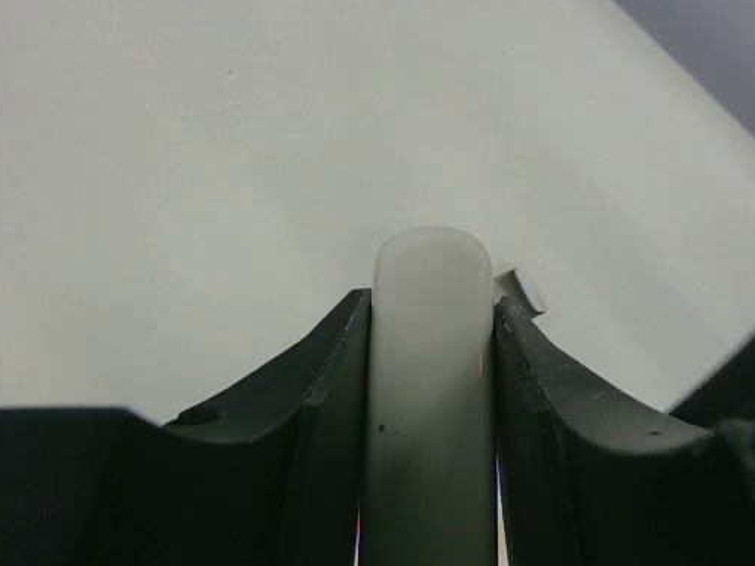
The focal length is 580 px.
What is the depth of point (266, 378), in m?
0.092
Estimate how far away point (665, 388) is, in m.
0.436
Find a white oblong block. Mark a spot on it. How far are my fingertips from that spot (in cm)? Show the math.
Where the fingertips would meet: at (430, 310), depth ≈ 14.9 cm
White oblong block: at (430, 532), depth ≈ 11.0 cm
Ahead = object depth − fingertip depth = 11.0 − 14.9 = -3.9 cm
Right of the fingertips ≈ 0.0 cm
Down from the fingertips ≈ 3.8 cm
Total distance = √(ahead² + right² + down²) = √((-3.9)² + 0.0² + 3.8²) = 5.4 cm
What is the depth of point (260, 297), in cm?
38.1
